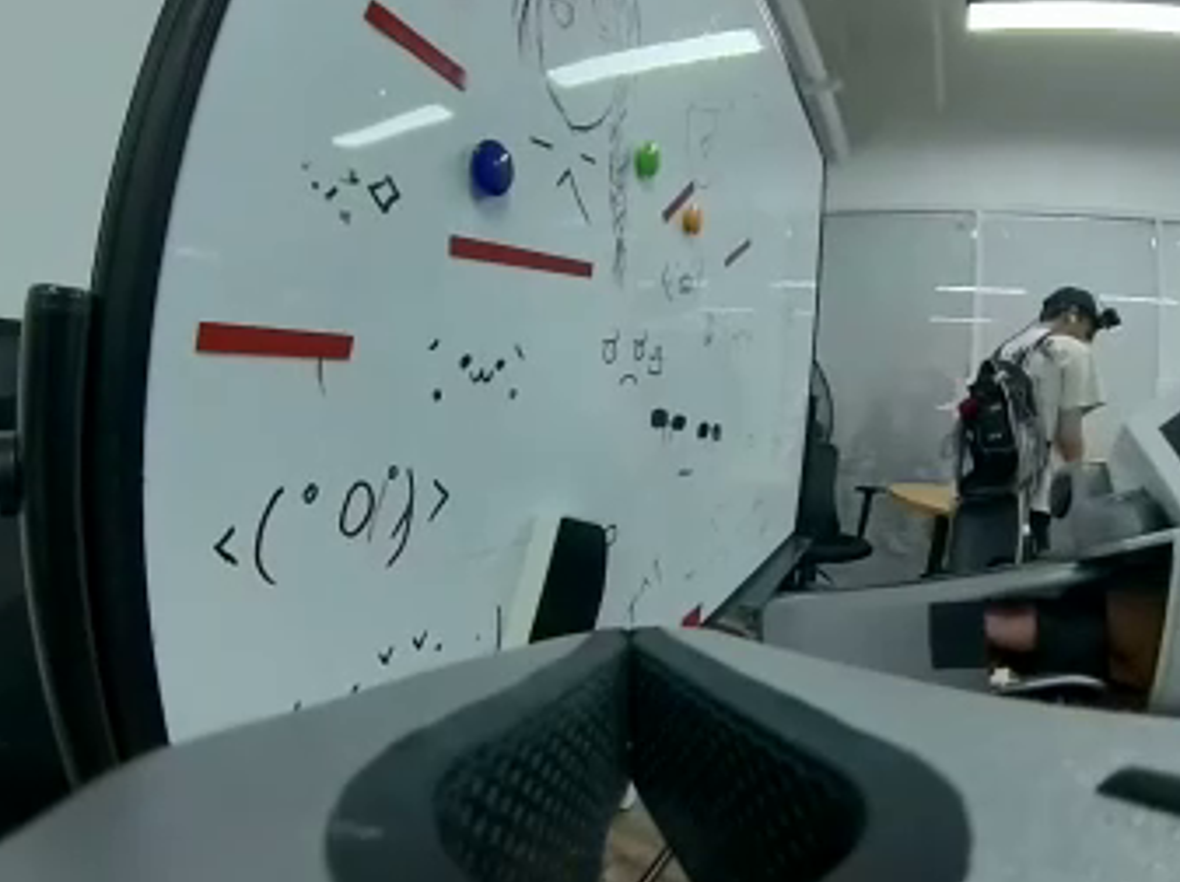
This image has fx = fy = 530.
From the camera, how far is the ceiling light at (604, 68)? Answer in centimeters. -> About 35cm.
